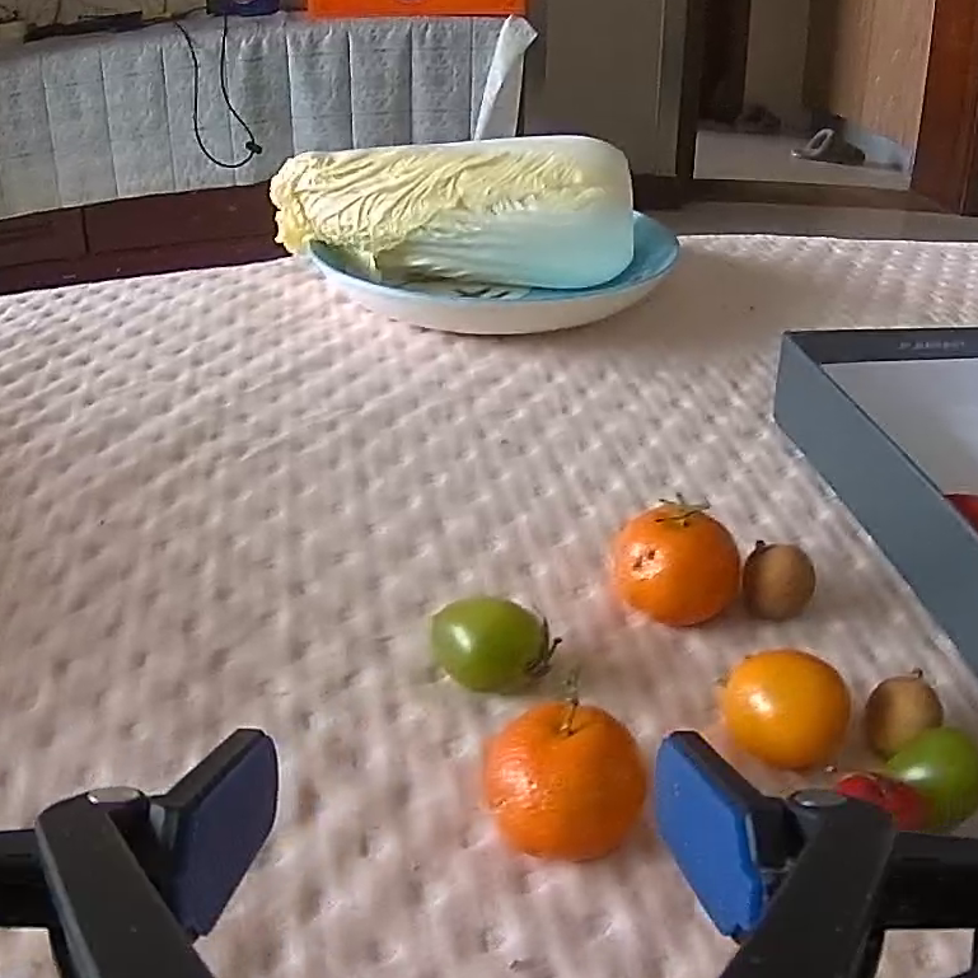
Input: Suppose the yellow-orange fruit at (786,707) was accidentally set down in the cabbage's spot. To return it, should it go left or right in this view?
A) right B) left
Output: A)
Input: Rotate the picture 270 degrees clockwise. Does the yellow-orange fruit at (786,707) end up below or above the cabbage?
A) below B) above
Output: B)
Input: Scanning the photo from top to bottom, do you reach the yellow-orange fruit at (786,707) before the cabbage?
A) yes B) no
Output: B)
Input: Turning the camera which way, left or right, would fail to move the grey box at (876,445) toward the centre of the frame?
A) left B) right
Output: A)
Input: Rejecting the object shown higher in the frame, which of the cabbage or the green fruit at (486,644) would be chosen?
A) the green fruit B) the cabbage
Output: A)
